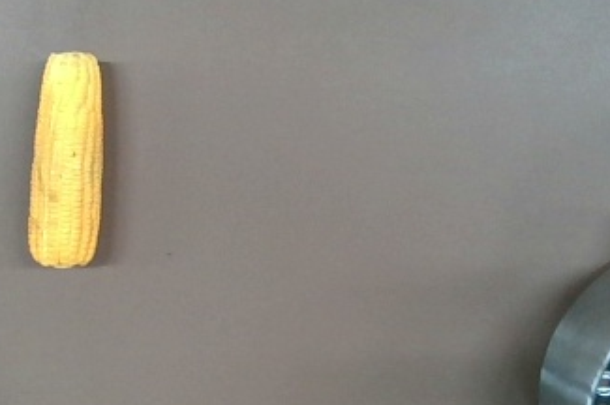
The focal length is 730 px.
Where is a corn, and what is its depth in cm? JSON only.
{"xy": [70, 132], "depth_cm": 50.7}
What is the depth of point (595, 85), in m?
0.546
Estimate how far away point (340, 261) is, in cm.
56.8
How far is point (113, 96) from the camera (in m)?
0.550
